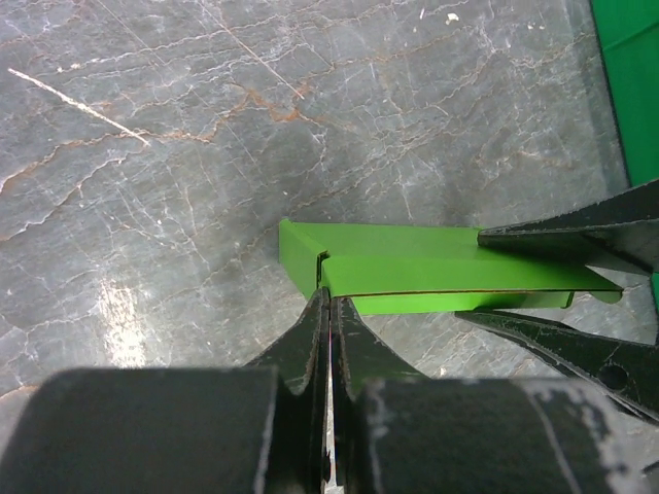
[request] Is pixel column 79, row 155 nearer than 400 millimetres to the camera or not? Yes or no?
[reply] Yes.
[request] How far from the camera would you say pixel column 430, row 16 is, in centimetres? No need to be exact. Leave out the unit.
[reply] 26
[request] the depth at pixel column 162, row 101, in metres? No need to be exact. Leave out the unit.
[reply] 0.21
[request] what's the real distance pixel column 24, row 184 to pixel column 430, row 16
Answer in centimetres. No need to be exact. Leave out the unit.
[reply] 25
